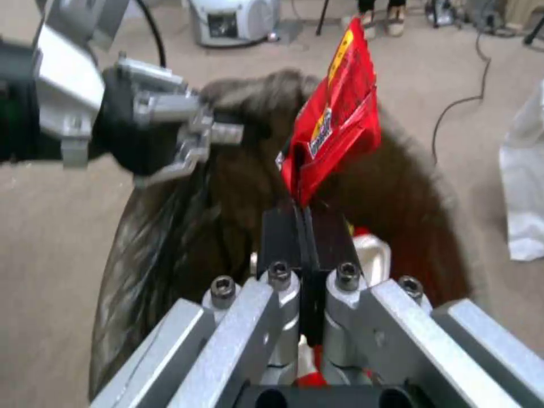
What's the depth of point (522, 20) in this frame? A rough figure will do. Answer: It's roughly 153 cm from the lens.
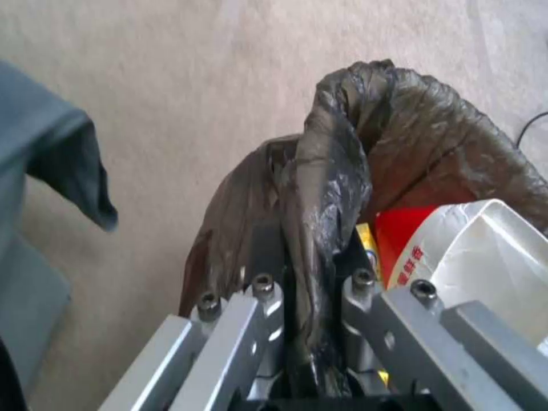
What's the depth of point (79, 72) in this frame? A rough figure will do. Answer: It's roughly 49 cm from the lens.
